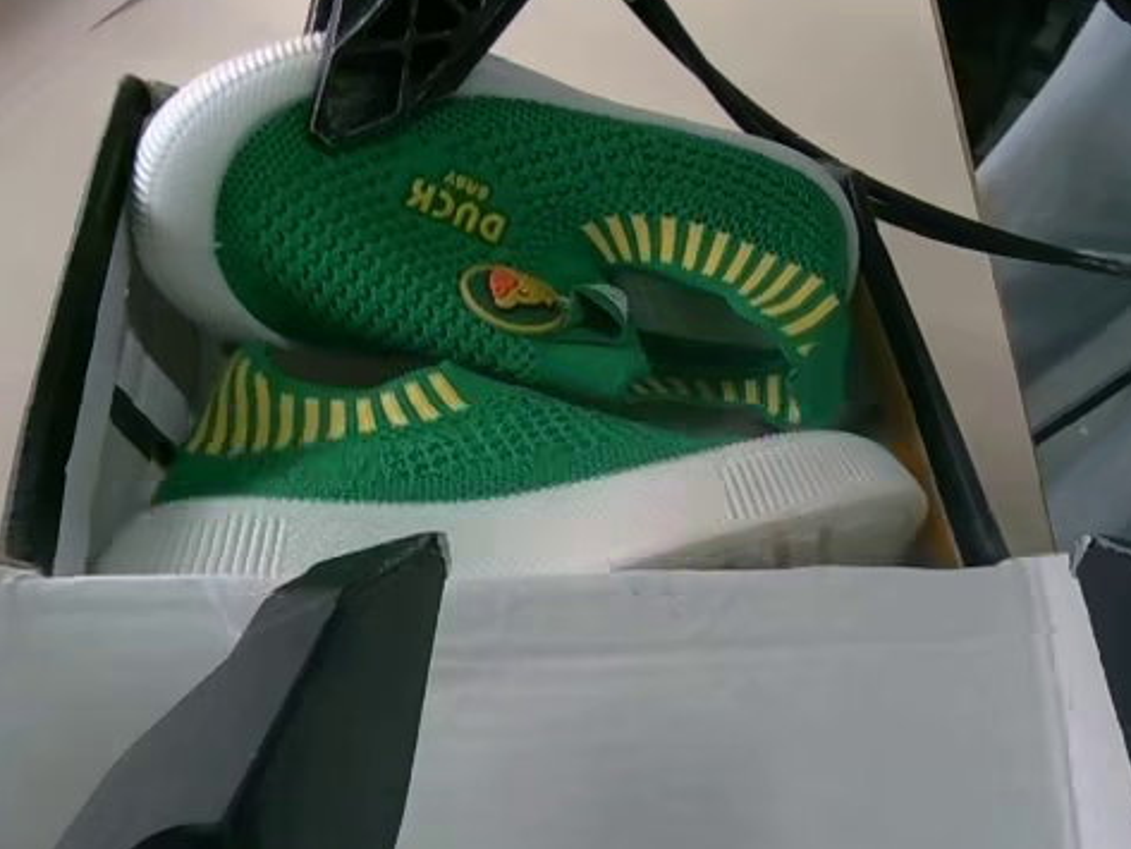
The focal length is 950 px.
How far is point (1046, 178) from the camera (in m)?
0.70
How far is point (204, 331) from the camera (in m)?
0.20
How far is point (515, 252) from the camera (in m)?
0.21
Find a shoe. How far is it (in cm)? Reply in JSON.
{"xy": [295, 472], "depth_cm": 17.6}
